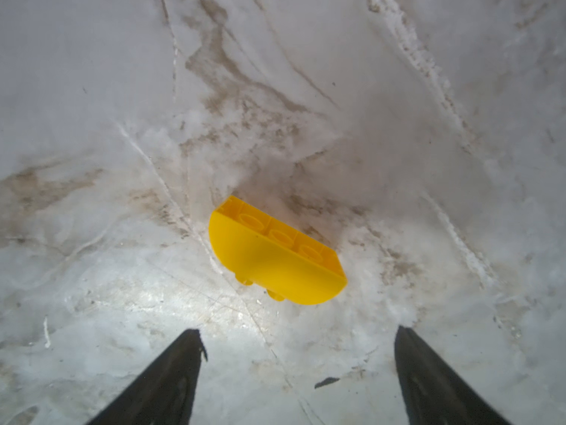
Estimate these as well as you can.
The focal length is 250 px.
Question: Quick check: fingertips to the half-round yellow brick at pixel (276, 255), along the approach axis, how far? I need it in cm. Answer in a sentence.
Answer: The forward distance from the fingertips along the tool axis to the half-round yellow brick at pixel (276, 255) is 2.2 centimetres.

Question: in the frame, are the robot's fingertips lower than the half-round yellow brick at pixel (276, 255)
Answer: Yes.

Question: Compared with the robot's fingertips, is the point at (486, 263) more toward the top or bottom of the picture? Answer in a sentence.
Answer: The point at (486, 263) is nearer the top of the picture than the robot's fingertips.

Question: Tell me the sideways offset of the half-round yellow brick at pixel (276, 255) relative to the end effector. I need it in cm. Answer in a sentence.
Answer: I need to move sideways to line up with the half-round yellow brick at pixel (276, 255), and the move is 1.0 centimetres left.

